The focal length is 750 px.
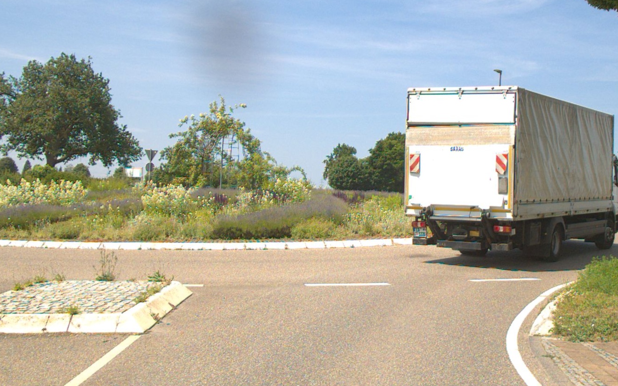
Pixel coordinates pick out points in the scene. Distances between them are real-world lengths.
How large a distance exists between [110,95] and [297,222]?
52.0 meters

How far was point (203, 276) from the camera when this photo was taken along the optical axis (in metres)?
13.6

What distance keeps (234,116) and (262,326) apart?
69.4ft

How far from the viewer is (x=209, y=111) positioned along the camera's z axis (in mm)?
29050

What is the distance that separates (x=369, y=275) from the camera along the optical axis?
13.9 meters

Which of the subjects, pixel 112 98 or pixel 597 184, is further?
pixel 112 98

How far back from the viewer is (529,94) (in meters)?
15.1

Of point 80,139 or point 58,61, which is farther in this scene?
point 80,139

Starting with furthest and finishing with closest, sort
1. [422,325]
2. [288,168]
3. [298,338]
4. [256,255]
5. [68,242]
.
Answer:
[288,168] → [68,242] → [256,255] → [422,325] → [298,338]

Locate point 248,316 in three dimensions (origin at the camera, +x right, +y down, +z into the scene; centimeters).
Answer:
(-74, 144, 932)

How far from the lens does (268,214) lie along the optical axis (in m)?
20.7

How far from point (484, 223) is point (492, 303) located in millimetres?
4648

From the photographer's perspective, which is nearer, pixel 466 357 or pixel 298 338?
pixel 466 357

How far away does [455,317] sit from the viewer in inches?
369

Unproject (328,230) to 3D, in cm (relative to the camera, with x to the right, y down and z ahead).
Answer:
(54, 100, 2065)

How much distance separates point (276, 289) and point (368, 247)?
26.0ft

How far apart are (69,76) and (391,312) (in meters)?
65.1

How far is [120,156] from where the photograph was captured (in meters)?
71.1

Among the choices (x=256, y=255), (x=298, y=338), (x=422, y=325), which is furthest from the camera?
(x=256, y=255)

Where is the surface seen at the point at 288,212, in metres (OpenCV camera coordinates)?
(-0.56, 0.53, 21.09)

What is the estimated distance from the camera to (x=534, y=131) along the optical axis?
15338 mm

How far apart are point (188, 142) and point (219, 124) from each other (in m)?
1.51

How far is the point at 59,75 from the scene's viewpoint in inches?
2698
